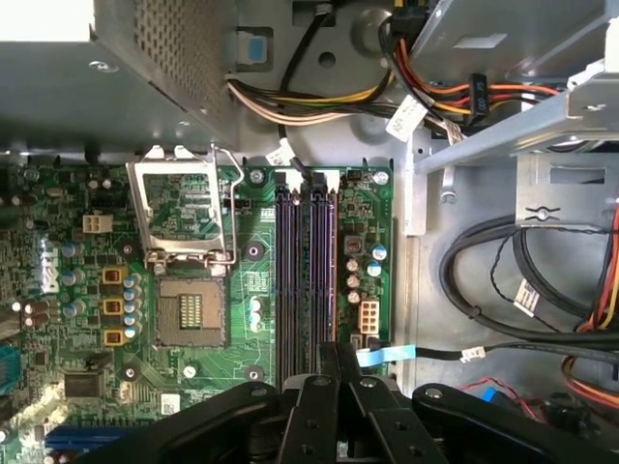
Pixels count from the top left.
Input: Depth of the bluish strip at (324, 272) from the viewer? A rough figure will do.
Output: Approximately 22 centimeters.
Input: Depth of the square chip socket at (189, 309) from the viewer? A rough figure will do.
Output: Approximately 23 centimeters.
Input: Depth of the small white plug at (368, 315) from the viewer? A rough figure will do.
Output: Approximately 22 centimeters.
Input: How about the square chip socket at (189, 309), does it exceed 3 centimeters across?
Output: Yes.
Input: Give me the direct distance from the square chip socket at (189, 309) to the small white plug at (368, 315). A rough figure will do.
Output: Best guess: 10 centimeters.
